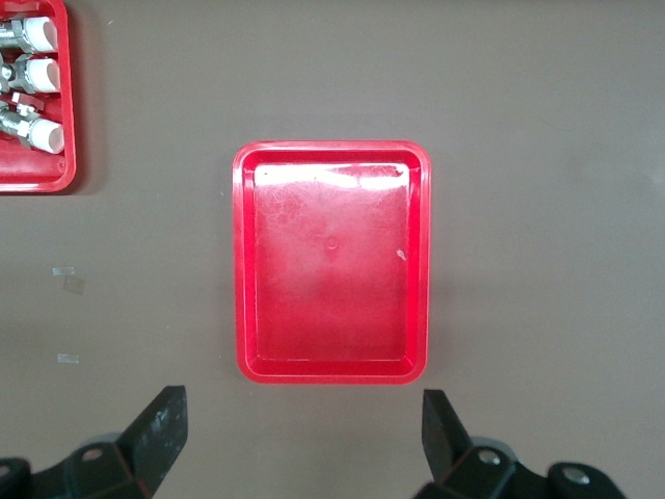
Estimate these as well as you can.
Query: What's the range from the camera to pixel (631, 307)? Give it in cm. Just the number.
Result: 57.1
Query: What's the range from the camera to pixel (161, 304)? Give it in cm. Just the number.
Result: 58.6
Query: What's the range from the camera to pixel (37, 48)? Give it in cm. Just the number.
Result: 52.5
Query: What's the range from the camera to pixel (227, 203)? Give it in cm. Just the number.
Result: 57.1
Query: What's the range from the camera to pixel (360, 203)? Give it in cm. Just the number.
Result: 56.5
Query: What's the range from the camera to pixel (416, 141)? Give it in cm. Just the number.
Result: 55.7
